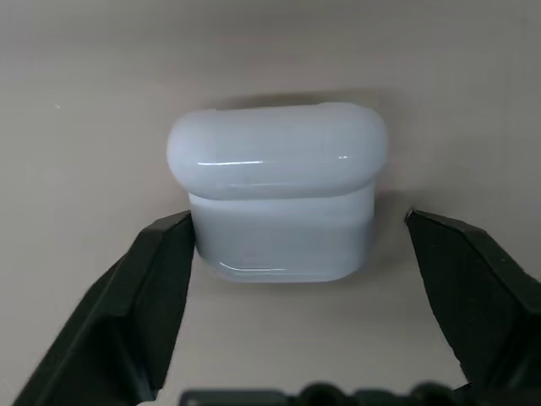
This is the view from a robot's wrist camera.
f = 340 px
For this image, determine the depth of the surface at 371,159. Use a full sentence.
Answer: The range from the camera to the surface at 371,159 is 7.6 cm.
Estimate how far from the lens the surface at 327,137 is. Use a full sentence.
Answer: The distance between the lens and the surface at 327,137 is 7.5 cm.
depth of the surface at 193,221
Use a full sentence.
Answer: The surface at 193,221 has a depth from the camera of 9.2 cm.
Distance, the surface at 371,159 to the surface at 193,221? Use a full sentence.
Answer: From the surface at 371,159 to the surface at 193,221 it is 4.9 cm.
